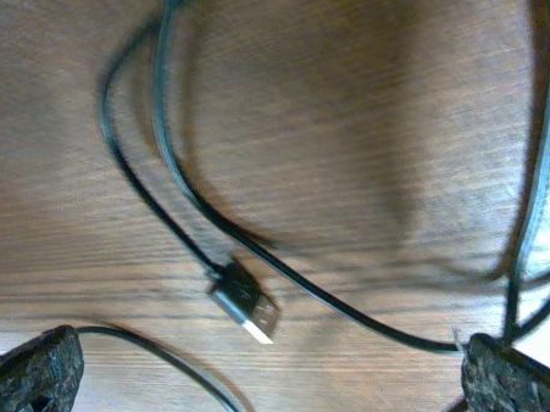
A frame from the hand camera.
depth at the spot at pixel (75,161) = 13.6 centimetres
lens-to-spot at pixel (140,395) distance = 19.9 centimetres
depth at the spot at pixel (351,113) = 10.3 centimetres
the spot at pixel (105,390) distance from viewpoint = 20.6 centimetres
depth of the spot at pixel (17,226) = 16.0 centimetres
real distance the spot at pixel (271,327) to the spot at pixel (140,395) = 10.2 centimetres
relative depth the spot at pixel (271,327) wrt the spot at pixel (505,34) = 5.6 centimetres
